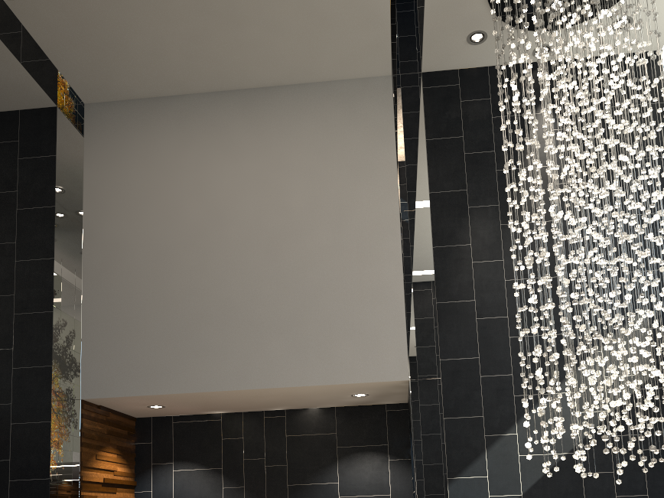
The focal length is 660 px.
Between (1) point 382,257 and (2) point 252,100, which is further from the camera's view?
(2) point 252,100

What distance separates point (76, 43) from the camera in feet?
22.2

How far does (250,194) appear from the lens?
6.99 metres

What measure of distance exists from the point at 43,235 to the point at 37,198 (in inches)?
16.2

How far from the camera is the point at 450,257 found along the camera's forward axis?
6.52 m

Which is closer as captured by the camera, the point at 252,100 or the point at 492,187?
the point at 492,187

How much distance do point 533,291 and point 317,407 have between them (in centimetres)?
329

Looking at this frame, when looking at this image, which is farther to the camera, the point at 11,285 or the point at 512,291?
the point at 11,285

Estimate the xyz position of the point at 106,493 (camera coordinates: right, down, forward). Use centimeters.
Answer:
(-236, 248, 654)

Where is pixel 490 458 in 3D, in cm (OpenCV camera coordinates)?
(145, 187, 574)

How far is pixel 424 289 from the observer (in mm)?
6424

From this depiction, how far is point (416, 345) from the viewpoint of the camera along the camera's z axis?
6.22m

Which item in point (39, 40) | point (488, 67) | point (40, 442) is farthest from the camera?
point (488, 67)

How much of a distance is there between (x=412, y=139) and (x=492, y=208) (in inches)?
41.9

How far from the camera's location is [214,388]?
626cm

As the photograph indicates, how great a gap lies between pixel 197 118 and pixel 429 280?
2944 mm

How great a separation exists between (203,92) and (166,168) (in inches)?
35.3

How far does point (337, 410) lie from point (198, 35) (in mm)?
3921

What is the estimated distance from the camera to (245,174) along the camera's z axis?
7.08 meters

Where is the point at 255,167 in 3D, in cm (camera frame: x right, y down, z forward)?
(-77, -78, 710)

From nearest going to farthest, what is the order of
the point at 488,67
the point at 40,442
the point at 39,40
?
the point at 40,442 → the point at 39,40 → the point at 488,67

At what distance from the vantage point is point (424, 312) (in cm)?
634

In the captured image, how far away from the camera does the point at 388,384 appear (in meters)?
6.25
